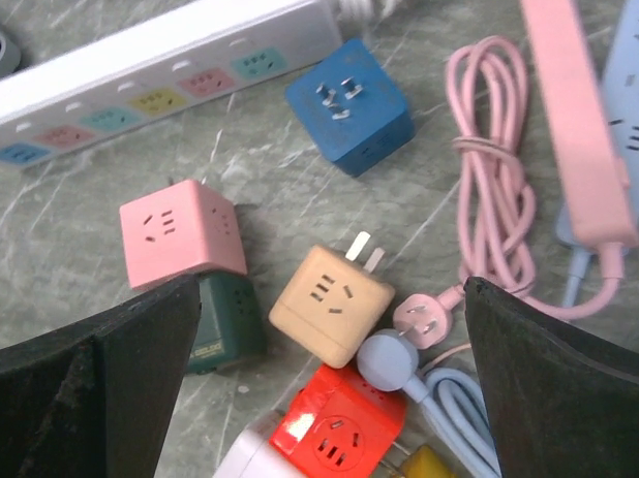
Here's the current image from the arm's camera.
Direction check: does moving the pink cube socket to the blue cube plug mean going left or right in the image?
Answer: right
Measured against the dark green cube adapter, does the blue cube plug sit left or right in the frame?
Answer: right
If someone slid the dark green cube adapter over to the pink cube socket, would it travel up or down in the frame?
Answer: up
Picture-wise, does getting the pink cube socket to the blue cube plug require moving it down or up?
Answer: up
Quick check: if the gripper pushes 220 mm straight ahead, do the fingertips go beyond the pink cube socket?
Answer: Yes.
